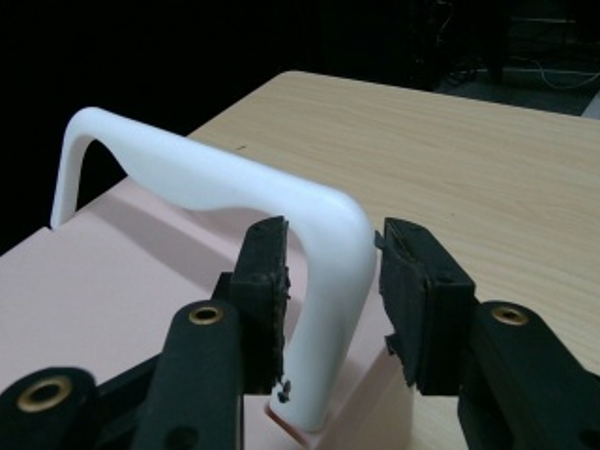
Give the depth of point (544, 100) relative to the camera.
around 157.3 centimeters

How far does the camera sit from point (374, 302)?
around 17.1 centimeters

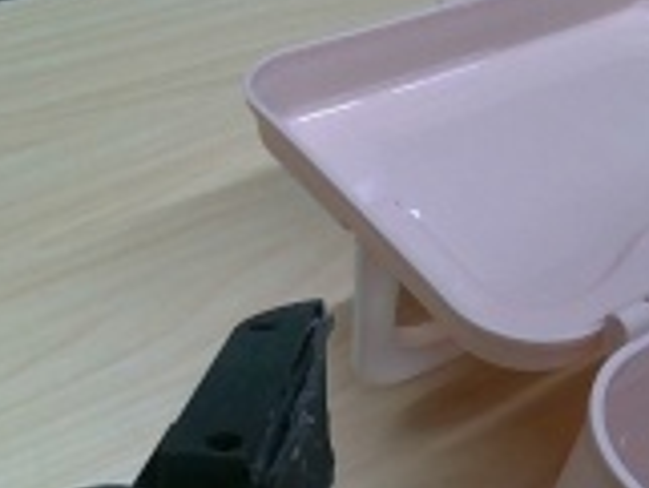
Give the depth of point (199, 195) relative to the camera.
around 40.9 centimeters

How far does the camera sit from point (219, 26)?
around 49.7 centimeters

